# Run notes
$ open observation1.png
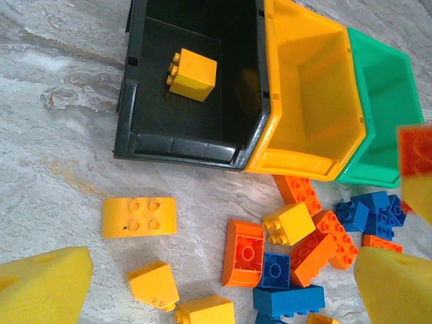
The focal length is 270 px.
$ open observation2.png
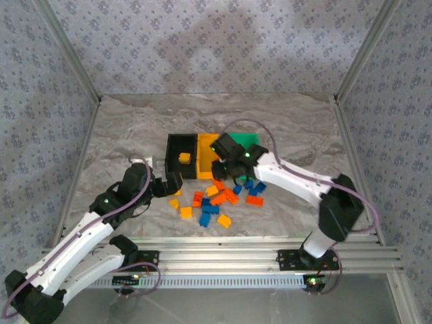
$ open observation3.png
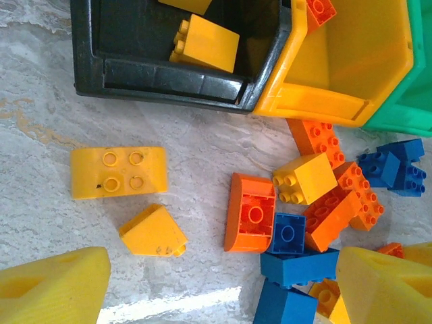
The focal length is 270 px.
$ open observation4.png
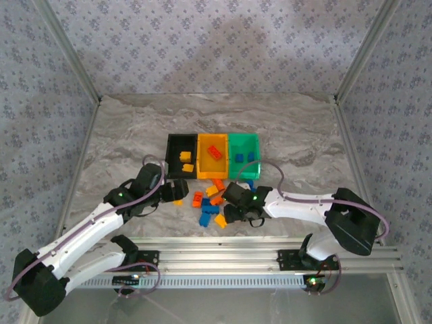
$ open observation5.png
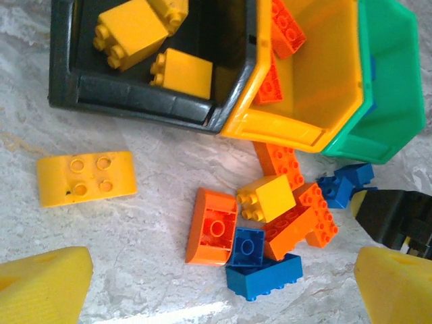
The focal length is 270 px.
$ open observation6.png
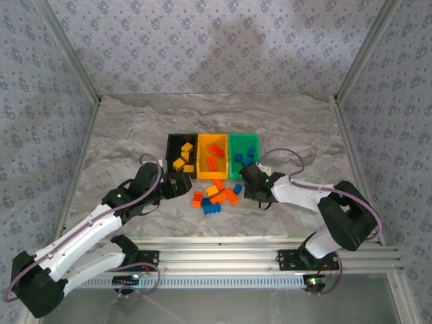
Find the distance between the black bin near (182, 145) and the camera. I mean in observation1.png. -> From where the picture was taken, the black bin near (182, 145) is about 22.8 cm away.
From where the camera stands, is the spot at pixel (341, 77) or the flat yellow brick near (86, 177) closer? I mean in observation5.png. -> Of the spot at pixel (341, 77) and the flat yellow brick near (86, 177), the lower depth value goes to the flat yellow brick near (86, 177).
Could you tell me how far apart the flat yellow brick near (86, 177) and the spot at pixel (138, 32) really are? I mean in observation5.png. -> A string stretched from the flat yellow brick near (86, 177) to the spot at pixel (138, 32) would measure 10.7 cm.
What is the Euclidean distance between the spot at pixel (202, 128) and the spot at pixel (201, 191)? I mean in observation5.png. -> The Euclidean distance from the spot at pixel (202, 128) to the spot at pixel (201, 191) measures 5.3 cm.
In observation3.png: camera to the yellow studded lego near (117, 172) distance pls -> The z-distance from the camera to the yellow studded lego near (117, 172) is 16.9 cm.
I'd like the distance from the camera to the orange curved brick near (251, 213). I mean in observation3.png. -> Looking through the camera, the orange curved brick near (251, 213) is about 20.7 cm away.
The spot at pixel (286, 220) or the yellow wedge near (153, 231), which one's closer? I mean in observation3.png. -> Comparing how far the yellow wedge near (153, 231) and the spot at pixel (286, 220) are from the camera, the nearer is the yellow wedge near (153, 231).
